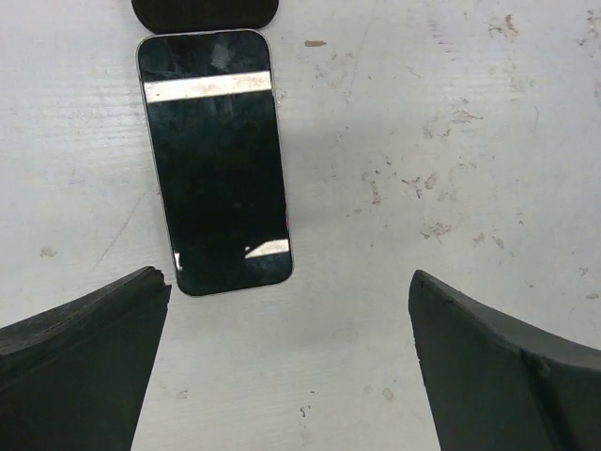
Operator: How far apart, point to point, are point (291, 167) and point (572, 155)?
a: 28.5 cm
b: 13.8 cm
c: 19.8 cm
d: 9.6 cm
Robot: c
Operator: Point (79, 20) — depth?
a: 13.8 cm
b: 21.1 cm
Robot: b
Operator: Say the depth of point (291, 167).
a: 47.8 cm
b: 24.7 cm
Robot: b
